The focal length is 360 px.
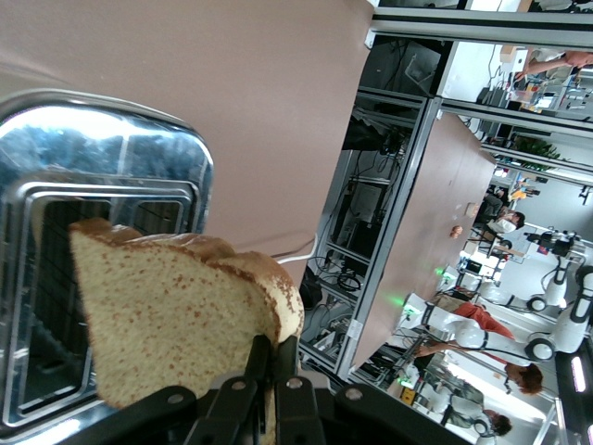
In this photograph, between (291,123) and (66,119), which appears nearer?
(66,119)

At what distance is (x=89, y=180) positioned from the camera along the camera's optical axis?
19.4 centimetres

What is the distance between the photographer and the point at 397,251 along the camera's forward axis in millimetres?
1329

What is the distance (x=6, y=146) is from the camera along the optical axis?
0.526ft

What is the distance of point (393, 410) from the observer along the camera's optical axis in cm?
10.1

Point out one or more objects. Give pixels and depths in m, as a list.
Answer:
- bread [176, 315]: 0.173 m

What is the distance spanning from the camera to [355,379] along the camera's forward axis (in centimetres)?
162.1

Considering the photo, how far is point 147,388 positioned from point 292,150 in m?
0.50

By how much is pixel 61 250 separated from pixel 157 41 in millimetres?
275

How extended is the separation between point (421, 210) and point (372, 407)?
136.6 cm

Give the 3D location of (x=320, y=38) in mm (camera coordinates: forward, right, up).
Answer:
(589, 35, 306)

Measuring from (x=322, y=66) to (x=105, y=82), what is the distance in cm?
38.2

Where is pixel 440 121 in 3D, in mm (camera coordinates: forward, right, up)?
(1208, 480, 345)

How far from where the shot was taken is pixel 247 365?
0.435 feet

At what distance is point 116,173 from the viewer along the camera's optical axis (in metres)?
0.20

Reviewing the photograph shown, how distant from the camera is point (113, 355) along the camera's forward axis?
0.624 feet

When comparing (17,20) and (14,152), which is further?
(17,20)

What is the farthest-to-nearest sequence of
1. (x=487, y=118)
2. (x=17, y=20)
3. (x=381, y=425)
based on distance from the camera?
1. (x=487, y=118)
2. (x=17, y=20)
3. (x=381, y=425)
